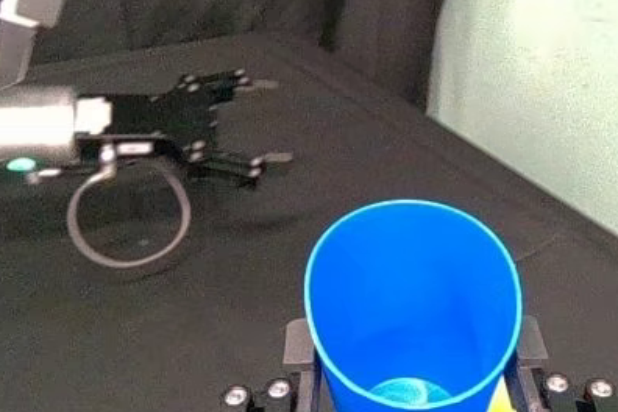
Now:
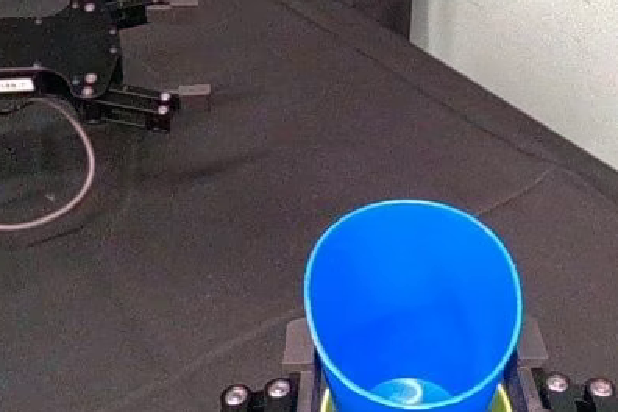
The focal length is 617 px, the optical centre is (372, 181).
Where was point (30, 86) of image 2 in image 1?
[147, 150]
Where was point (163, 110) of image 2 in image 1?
[253, 173]
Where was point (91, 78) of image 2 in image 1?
[198, 145]
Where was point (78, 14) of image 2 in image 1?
[184, 93]
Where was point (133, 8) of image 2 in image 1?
[224, 89]
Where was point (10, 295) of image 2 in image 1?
[119, 321]
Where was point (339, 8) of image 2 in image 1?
[371, 87]
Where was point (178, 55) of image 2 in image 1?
[235, 124]
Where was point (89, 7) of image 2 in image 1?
[193, 87]
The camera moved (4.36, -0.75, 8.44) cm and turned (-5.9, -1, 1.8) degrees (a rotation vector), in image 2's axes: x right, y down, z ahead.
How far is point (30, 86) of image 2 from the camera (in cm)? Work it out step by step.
Same point in image 1: (147, 150)
Lens distortion: small
With the camera's turn undone = (147, 150) rotated by (5.9, 1, -1.8) degrees = (155, 93)
Shift in x = 155 - 30 = 125 px
Pixels from centre = 155 - 372 = -217 px
Depth = (focal length * move right - pixels from centre * move ahead) / shift = (617 * 4.36 - (-217) * 8.44) / 125 = (2690.12 - (-1831.48)) / 125 = 4521.6 / 125 = 36.2 cm
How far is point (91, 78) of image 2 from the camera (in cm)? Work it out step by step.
Same point in image 1: (198, 145)
Lens distortion: small
With the camera's turn undone = (198, 145) rotated by (5.9, 1, -1.8) degrees = (206, 86)
Shift in x = 206 - 91 = 115 px
Pixels from centre = 206 - 372 = -166 px
Depth = (focal length * move right - pixels from centre * move ahead) / shift = (617 * 4.36 - (-166) * 8.44) / 115 = (2690.12 - (-1401.04)) / 115 = 4091.16 / 115 = 35.6 cm
